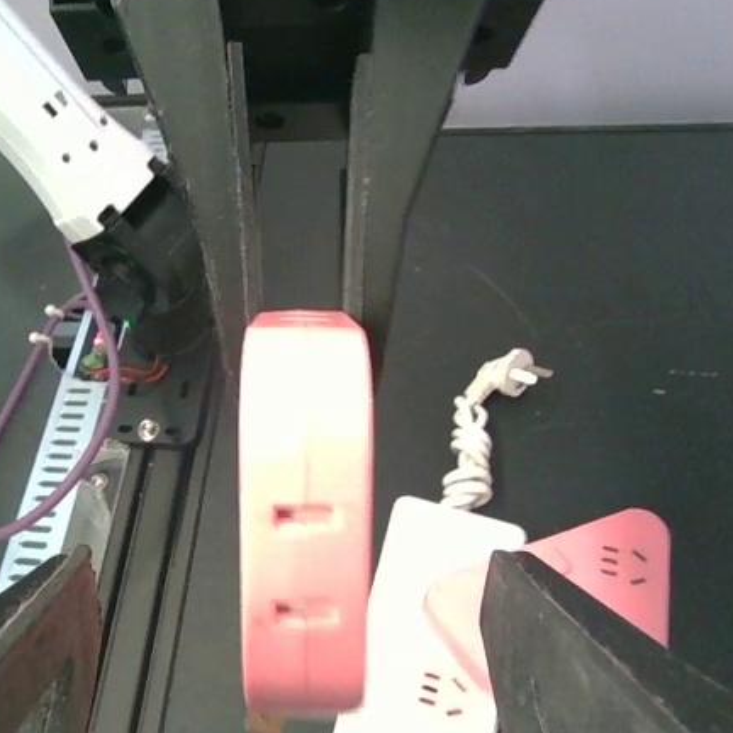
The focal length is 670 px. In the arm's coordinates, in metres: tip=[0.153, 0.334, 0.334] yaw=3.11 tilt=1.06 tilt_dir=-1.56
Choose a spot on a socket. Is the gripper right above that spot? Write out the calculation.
Socket: at (421, 711)
Where the gripper would land: (292, 587)
Offset right in the image: about 0.046 m
Offset up in the image: about 0.017 m, after correcting for the viewing angle (in raw pixels, the point is below the landing spot)
Image right, in the arm's axes = (cos(yaw), sin(yaw)) = (cos(3.11), sin(3.11)) = (-1.000, 0.032)
Image up, in the arm's axes = (-sin(yaw), cos(yaw)) = (-0.032, -1.000)
Move = offset right * image right + offset up * image up = 0.046 * (-1.000, 0.032) + 0.017 * (-0.032, -1.000) = (-0.047, -0.016) m
Goal = tip + move = (0.153, 0.334) + (-0.047, -0.016) = (0.106, 0.318) m
Distance to move = sqrt((-0.047)^2 + (-0.016)^2) = 0.050 m
Lined up (within 0.02 m)? 0.050 >= 0.02, so no
